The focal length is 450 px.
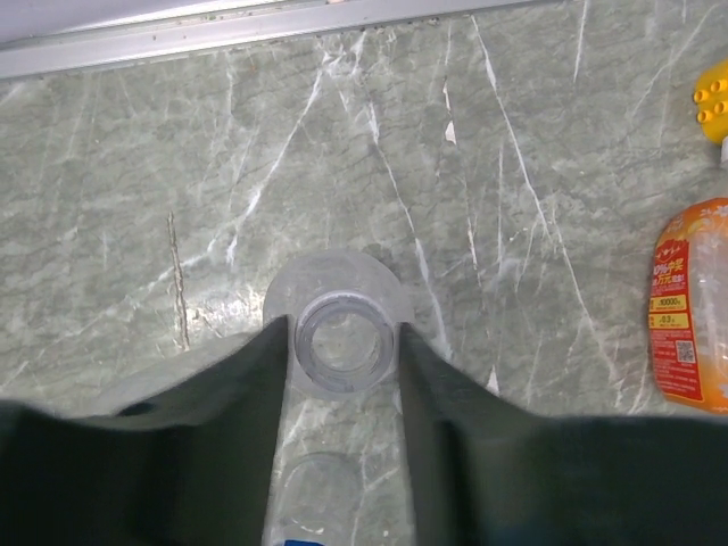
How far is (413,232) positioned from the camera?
1.111ft

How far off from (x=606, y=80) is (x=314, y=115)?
0.756 feet

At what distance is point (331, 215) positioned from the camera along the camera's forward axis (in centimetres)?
33.8

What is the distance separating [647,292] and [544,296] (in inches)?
3.20

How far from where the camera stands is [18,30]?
0.334 metres

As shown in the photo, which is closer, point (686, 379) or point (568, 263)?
point (686, 379)

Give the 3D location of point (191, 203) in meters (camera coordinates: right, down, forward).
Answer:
(-0.129, -0.055, 0.336)

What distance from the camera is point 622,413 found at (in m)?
0.337

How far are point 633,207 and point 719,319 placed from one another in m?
0.104

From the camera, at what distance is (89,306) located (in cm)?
33.2

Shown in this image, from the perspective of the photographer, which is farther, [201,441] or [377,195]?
[377,195]

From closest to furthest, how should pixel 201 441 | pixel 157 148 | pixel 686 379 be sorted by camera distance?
pixel 201 441 < pixel 686 379 < pixel 157 148

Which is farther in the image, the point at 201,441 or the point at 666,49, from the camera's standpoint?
the point at 666,49

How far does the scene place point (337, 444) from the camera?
0.332 metres

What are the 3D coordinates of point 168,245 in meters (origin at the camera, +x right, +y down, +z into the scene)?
(-0.146, -0.023, 0.335)

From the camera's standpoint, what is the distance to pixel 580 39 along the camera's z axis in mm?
346

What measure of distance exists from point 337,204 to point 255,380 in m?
0.254

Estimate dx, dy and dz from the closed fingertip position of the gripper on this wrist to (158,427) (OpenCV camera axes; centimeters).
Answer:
(-2.1, 0.3, -9.0)

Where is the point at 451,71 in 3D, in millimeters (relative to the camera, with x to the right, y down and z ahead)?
(69, -159, 343)

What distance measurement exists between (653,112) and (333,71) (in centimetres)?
25.2

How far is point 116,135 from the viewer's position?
337 millimetres

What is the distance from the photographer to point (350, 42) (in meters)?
0.342

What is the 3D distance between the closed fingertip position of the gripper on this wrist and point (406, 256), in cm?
19.5

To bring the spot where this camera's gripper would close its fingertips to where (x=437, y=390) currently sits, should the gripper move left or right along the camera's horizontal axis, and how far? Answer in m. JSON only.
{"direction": "right", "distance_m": 0.021}

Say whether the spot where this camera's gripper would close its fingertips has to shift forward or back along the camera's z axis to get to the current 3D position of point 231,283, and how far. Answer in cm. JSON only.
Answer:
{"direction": "forward", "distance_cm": 18.5}

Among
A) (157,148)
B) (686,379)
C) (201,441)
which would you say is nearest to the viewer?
(201,441)

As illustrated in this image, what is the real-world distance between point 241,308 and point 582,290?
0.260 m
